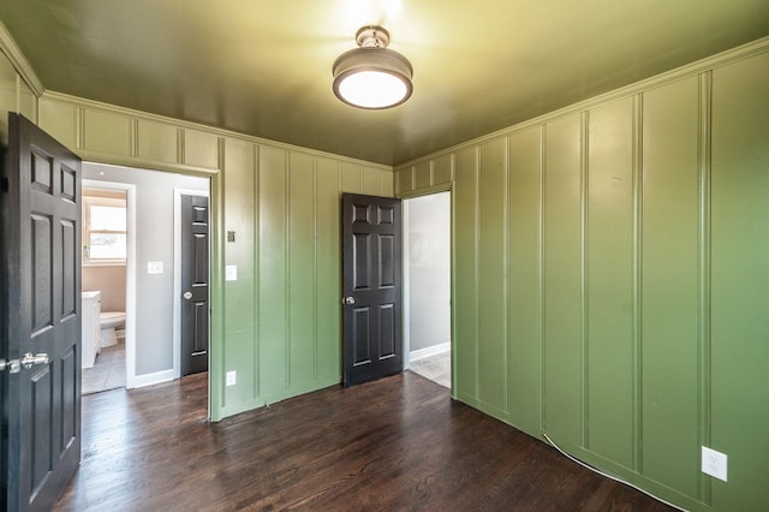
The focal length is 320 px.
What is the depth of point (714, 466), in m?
1.697
